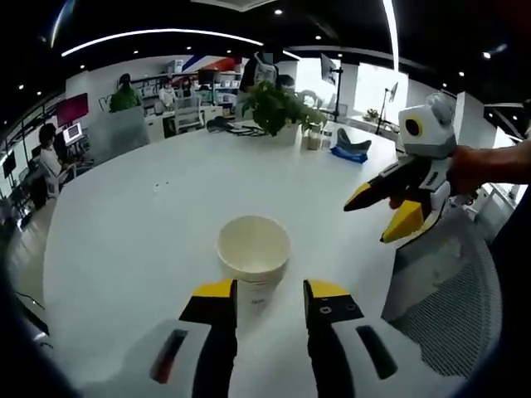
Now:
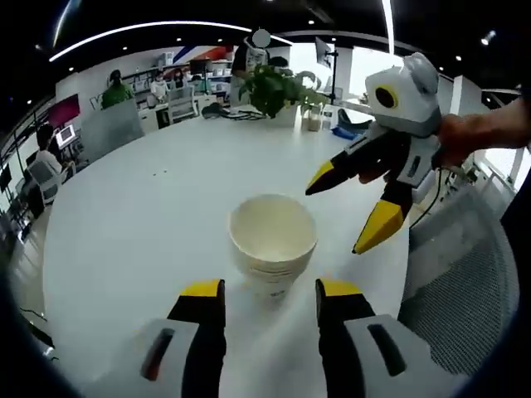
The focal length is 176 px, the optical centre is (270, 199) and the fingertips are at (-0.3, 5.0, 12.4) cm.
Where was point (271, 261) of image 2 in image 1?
[250, 272]
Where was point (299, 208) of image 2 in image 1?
[277, 228]
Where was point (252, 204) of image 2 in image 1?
[237, 224]
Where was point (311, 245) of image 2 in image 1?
[284, 259]
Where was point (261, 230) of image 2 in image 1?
[244, 246]
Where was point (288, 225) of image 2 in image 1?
[268, 242]
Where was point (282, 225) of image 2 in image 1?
[263, 242]
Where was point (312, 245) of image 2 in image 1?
[285, 260]
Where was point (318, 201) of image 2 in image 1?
[309, 219]
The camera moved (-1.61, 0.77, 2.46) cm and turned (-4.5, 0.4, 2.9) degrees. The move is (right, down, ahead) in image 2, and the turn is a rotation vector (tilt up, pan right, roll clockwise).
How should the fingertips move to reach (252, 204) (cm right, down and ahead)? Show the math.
Match in image 1: (237, 224)
Lens distortion: too large to triangulate
Depth by eye: about 15.8 cm
Right of the camera = (x - centre x) * depth / focal length = (252 - 270) * 15.8 / 176 = -1.6 cm
Down from the camera = (y - centre y) * depth / focal length = (204 - 199) * 15.8 / 176 = 0.4 cm
From the fingertips = (right, down, depth) - fingertips = (-1.6, 0.4, 15.8) - (-0.3, 5.0, 12.4) = (-1.3, -4.6, 3.4) cm
Between the fingers? no
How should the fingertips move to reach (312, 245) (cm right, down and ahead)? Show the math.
Match in image 1: (285, 260)
Lens distortion: small
Without the rotation = (285, 260) rotated by (4.5, -0.4, -2.9) degrees = (286, 244)
Parallax in x = 286 - 312 = -26 px
Pixels from centre = 286 - 270 = 16 px
Depth = (focal length * move right - pixels from centre * move ahead) / parallax = (176 * (-1.61) - 16 * 2.46) / (-26) = (-283.36 - 39.36) / (-26) = -322.72 / (-26) = 12.4 cm
Right of the camera: about 3.1 cm
Down from the camera: about 3.4 cm
From the fingertips = (right, down, depth) - fingertips = (3.1, 3.4, 12.4) - (-0.3, 5.0, 12.4) = (3.4, -1.6, 0.0) cm
Between the fingers? maybe
